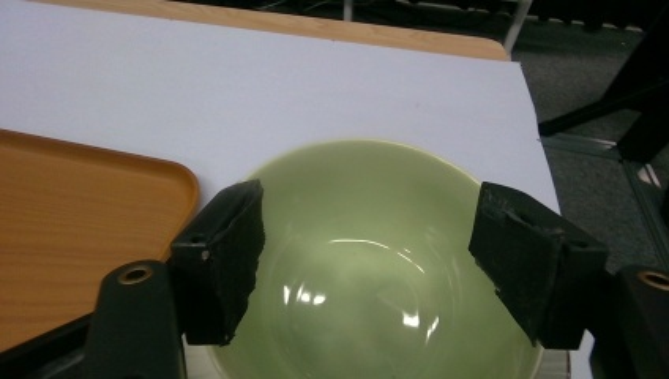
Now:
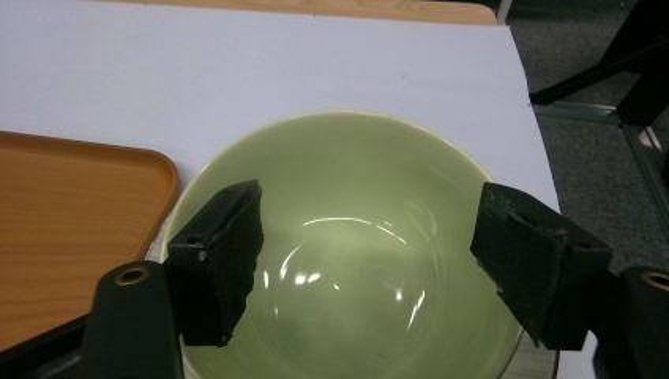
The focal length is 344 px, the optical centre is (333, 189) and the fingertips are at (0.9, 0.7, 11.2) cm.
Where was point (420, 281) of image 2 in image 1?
[434, 306]
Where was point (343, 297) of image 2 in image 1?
[358, 318]
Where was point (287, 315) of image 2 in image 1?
[305, 332]
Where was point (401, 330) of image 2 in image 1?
[415, 354]
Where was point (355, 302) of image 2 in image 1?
[370, 323]
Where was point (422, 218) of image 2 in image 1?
[439, 244]
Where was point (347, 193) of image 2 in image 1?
[367, 216]
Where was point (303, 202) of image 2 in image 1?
[321, 223]
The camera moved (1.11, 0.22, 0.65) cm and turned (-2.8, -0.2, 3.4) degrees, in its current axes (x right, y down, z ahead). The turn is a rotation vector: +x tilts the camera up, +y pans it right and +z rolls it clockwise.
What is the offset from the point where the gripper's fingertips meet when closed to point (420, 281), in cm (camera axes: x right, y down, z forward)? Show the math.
Match in image 1: (434, 306)
Lens distortion: small
Corrected for the turn = (434, 306) rotated by (2.8, 0.2, -3.4) degrees = (440, 282)
Parallax in x = 440 − 420 = 20 px
Pixels from centre = 440 − 333 = 107 px
Depth = (focal length × move right − pixels from centre × move ahead) ÷ parallax = (344 × 1.11 − 107 × 0.65) ÷ 20 = (381.84 − 69.55) ÷ 20 = 312.29 ÷ 20 = 15.6 cm
Right of the camera = (x − centre x) × depth ÷ focal length = (420 − 333) × 15.6 ÷ 344 = 3.9 cm
Down from the camera = (y − centre y) × depth ÷ focal length = (281 − 189) × 15.6 ÷ 344 = 4.2 cm
Offset = (right, down, depth) − fingertips = (3.9, 4.2, 15.6) − (0.9, 0.7, 11.2) = (3.0, 3.5, 4.4) cm
Would the fingertips close on that exact spot? no
